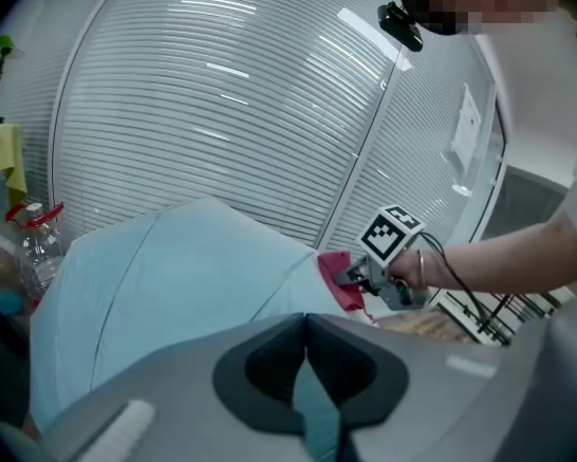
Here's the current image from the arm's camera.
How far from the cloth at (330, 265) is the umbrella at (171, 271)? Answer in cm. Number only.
28.6
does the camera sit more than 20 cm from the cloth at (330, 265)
Yep
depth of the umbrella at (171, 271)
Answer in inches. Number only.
7.1
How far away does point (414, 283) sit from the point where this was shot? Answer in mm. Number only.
200
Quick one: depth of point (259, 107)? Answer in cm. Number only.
38.9
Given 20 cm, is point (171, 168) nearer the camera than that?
Nope
